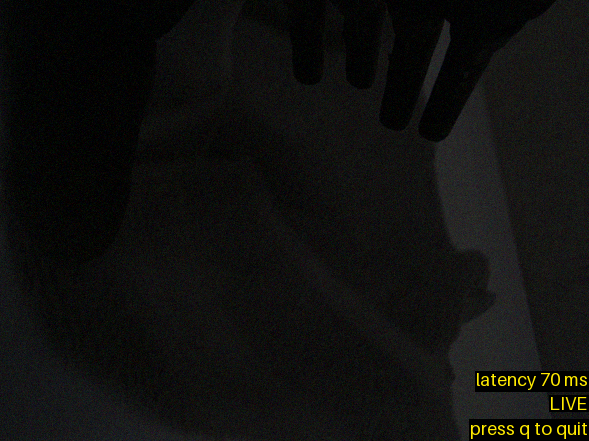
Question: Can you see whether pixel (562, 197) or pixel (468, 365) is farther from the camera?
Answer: Pixel (562, 197).

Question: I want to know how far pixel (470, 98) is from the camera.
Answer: 69.9 cm.

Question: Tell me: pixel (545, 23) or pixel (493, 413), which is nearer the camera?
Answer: Pixel (493, 413).

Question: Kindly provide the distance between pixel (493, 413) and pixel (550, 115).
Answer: 53.7 cm.

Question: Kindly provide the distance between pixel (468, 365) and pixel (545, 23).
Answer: 69.6 cm.

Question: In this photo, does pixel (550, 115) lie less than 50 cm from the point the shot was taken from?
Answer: No.

